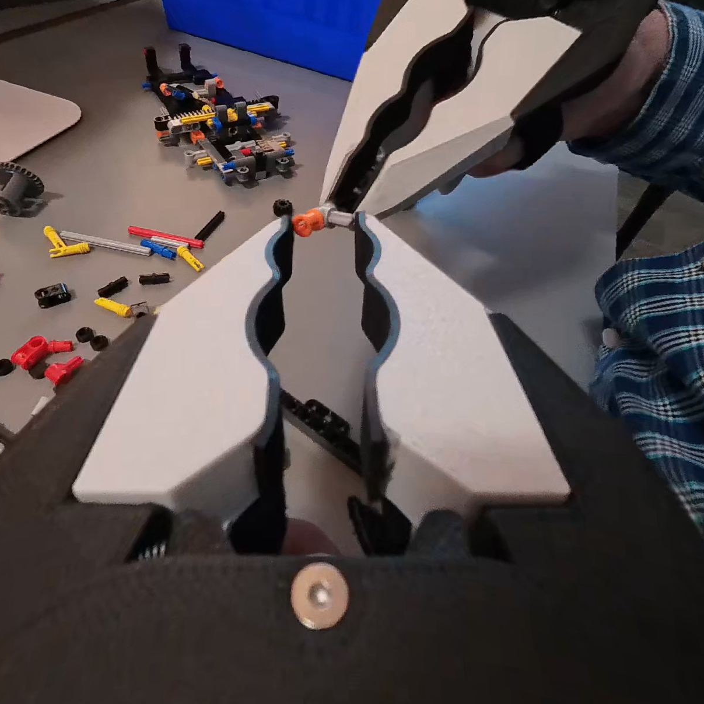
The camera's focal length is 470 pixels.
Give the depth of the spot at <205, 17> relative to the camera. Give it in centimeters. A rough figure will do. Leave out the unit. 44
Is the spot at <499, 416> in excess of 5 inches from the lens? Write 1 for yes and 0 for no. 0
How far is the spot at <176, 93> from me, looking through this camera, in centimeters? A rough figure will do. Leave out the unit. 34
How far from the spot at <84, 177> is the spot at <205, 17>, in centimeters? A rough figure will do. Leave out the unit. 28
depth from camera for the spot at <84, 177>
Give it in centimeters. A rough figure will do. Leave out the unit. 30
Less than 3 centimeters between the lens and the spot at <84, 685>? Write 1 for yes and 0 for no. 0
